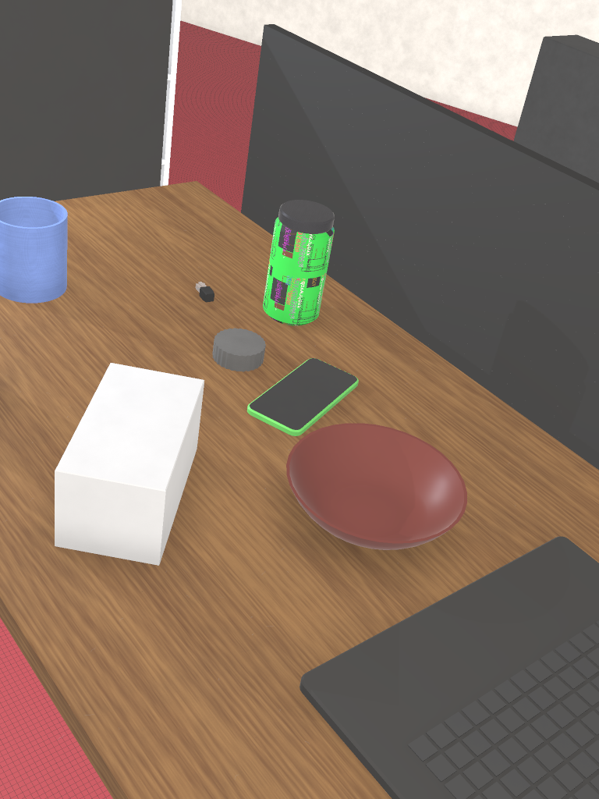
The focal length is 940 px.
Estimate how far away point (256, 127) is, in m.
1.52
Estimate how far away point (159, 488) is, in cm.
75.7
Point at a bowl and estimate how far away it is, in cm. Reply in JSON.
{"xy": [376, 485], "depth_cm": 93.2}
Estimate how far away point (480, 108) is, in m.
4.33
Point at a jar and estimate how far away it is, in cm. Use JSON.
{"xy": [299, 262], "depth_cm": 111.6}
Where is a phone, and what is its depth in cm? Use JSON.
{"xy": [303, 396], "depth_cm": 103.3}
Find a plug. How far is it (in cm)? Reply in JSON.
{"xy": [205, 292], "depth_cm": 118.1}
